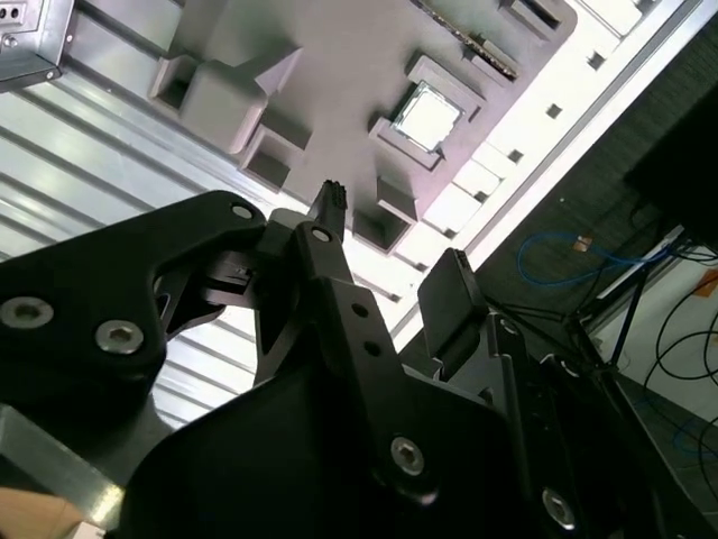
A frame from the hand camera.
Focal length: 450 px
Input: Range to the cpu at pixel 429,116? Tell me briefly.
Output: Roughly 30 cm.
Input: farther from camera: the surface at 191,90 or the surface at 318,84? Answer in a sentence.
Output: The surface at 318,84 is further away.
Input: Please tell me whether the surface at 359,230 or the surface at 605,167 is farther from the camera. Answer in a sentence.
Output: My answer is the surface at 605,167.
Input: How far is the surface at 519,52 from me, looking through this camera? Tell me briefly.
Output: Roughly 29 cm from the viewpoint.
Input: how far apart the cpu at pixel 429,116 and the surface at 581,244
Tell me briefly.
Output: Roughly 119 cm in a straight line.
